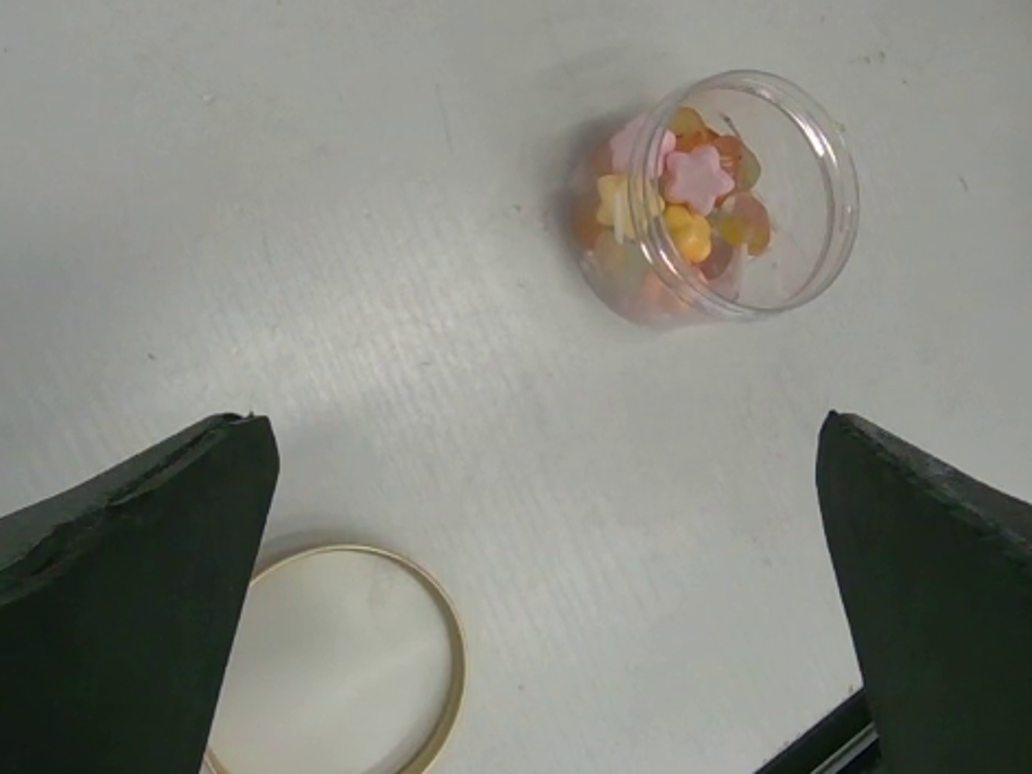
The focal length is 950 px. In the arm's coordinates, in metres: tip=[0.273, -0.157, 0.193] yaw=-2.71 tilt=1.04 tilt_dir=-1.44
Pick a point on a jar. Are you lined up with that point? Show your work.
Jar: pixel (711, 191)
Spot straight below the gripper: (301, 422)
Offset right in the picture ~ 0.124 m
Offset up in the picture ~ 0.078 m
Picture right, in the arm's axes = (cos(yaw), sin(yaw)) = (cos(-2.71), sin(-2.71)) = (-0.908, -0.418)
Picture up, in the arm's axes = (-sin(yaw), cos(yaw)) = (0.418, -0.908)
Move = offset right * picture right + offset up * picture up = 0.124 * (-0.908, -0.418) + 0.078 * (0.418, -0.908) = (-0.080, -0.123) m
Target = tip + move = (0.273, -0.157) + (-0.080, -0.123) = (0.193, -0.280) m
Length of the move = sqrt((-0.080)**2 + (-0.123)**2) = 0.147 m
Lined up (within 0.02 m)? 0.147 >= 0.02, so no
